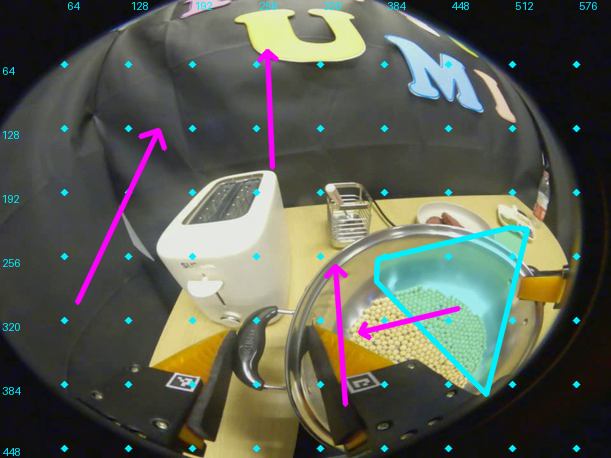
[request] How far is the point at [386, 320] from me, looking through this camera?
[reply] 20.7 centimetres
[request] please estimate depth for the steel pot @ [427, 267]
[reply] 24.3 centimetres
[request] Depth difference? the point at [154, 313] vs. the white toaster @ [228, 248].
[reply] 30.9 centimetres
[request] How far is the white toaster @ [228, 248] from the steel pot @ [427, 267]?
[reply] 25.4 centimetres
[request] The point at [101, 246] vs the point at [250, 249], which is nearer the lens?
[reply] the point at [250, 249]
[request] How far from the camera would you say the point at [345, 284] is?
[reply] 21.3 centimetres
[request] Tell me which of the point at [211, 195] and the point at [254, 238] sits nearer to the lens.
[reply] the point at [254, 238]
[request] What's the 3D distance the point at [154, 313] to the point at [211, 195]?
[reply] 55.2 centimetres
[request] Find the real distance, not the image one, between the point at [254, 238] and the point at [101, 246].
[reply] 53.5 centimetres
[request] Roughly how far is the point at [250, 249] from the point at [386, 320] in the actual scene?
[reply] 18.4 centimetres
